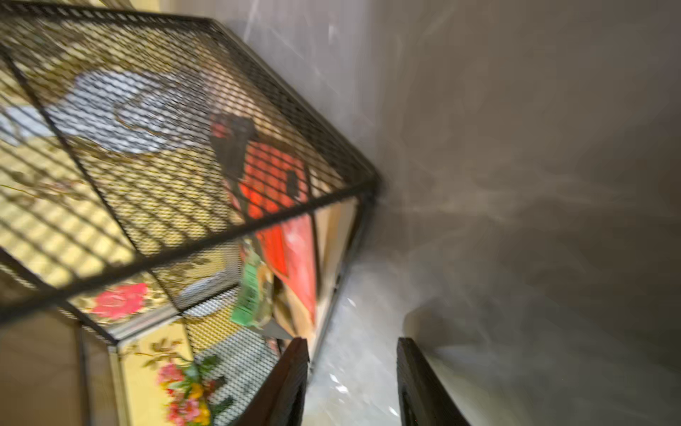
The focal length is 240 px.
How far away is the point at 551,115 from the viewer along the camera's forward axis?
0.043m

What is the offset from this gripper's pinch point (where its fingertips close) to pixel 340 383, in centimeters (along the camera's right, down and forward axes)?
(-0.5, 7.3, 9.2)

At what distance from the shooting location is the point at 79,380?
19.5 cm

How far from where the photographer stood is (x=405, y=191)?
0.076m

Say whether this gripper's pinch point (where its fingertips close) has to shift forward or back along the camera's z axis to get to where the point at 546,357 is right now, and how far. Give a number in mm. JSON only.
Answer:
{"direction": "back", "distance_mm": 38}

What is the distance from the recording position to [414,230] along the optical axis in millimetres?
77

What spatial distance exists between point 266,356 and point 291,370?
50.8 cm

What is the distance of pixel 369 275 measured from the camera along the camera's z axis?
106mm

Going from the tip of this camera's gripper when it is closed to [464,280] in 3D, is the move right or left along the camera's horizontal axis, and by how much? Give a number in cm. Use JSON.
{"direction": "right", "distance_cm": 3.3}

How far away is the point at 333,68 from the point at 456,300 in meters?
0.082

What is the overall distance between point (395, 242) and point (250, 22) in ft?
0.404

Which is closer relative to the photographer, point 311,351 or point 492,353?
point 492,353

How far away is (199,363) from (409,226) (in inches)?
21.27

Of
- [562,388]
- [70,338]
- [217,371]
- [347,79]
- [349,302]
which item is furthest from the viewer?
[217,371]

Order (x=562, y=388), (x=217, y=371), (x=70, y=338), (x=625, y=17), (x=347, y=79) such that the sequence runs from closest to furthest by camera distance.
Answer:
1. (x=625, y=17)
2. (x=562, y=388)
3. (x=347, y=79)
4. (x=70, y=338)
5. (x=217, y=371)

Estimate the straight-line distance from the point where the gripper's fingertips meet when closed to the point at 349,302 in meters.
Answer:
0.035

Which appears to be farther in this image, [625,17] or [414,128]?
[414,128]

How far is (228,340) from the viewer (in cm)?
49.5

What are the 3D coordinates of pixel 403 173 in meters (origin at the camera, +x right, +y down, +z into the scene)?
(0.018, -0.012, 0.074)

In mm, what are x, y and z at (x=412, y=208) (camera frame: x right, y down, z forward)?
(21, -1, 76)

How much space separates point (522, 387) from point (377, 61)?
0.304 ft

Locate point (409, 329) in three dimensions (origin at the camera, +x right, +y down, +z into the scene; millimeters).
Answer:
(25, 43, 96)

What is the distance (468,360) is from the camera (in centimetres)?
7.7

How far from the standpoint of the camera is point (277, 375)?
3.01 inches

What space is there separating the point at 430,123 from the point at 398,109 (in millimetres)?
11

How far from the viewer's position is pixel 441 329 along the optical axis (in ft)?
0.270

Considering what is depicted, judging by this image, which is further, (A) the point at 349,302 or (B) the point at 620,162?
(A) the point at 349,302
